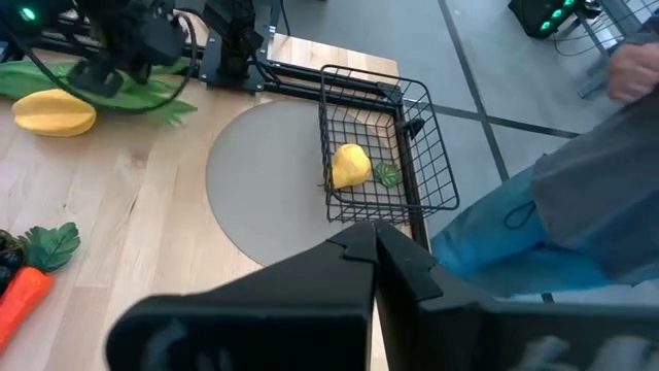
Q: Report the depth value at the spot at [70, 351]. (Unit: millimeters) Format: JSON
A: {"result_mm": 401}
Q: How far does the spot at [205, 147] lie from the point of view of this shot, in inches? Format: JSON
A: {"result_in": 23.4}
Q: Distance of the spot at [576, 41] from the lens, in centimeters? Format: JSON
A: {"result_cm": 330.2}
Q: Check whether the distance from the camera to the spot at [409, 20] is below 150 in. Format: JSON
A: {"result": true}
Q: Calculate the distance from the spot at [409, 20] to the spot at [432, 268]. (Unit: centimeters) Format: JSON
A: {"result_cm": 297.9}
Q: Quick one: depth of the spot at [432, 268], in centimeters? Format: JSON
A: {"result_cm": 7.1}
